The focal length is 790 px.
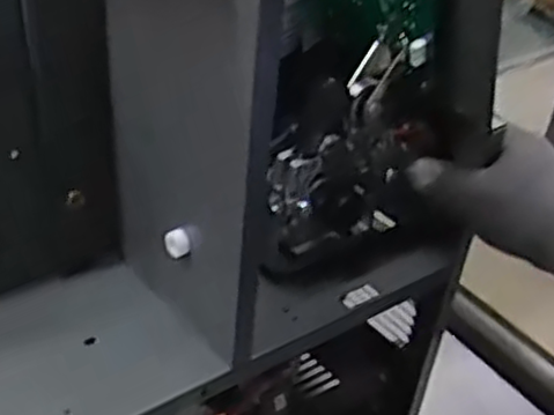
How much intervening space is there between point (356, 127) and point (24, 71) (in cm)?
20.8

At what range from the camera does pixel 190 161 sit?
1.431 feet

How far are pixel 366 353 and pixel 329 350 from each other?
42mm

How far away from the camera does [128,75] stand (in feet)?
1.505

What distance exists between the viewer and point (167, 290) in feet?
1.646

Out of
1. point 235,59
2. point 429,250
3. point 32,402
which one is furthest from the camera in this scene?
point 429,250

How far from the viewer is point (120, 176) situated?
0.511 m

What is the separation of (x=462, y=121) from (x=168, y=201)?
0.192 metres

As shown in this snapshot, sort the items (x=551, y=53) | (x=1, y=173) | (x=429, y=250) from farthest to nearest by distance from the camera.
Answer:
(x=551, y=53) > (x=429, y=250) > (x=1, y=173)

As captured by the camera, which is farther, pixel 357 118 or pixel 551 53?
pixel 551 53

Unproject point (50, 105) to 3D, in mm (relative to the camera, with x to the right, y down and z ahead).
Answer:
(-137, -63, 478)

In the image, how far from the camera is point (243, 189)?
404 millimetres

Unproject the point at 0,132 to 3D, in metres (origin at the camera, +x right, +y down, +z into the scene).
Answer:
(-0.169, -0.048, 0.478)

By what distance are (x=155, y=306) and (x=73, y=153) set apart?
0.365 feet

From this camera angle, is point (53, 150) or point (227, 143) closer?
point (227, 143)

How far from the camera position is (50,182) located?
0.504m

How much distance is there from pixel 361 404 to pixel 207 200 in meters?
0.332

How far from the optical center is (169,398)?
1.445ft

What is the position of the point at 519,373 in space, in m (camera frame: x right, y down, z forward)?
(0.242, 0.171, 0.844)

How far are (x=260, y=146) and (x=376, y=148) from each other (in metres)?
0.159

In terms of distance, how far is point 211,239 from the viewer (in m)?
0.450

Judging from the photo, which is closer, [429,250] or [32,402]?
[32,402]

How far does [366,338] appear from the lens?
2.250 feet
